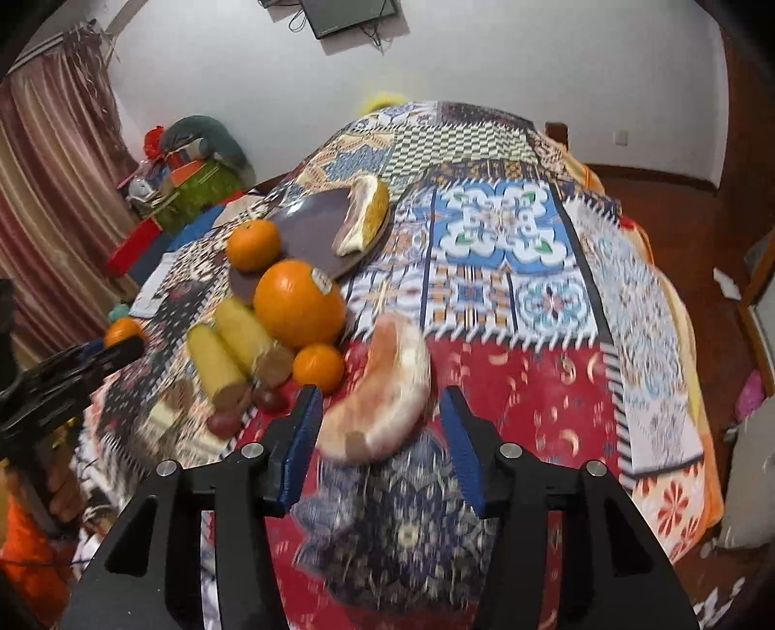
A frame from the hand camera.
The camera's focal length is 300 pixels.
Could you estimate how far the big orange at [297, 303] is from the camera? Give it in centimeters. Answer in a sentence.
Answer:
Relative to the camera, the big orange at [297, 303] sits at a depth of 18 cm.
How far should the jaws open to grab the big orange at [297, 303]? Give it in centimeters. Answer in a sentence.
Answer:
To fit around the big orange at [297, 303], the fingers should spread 7 cm.
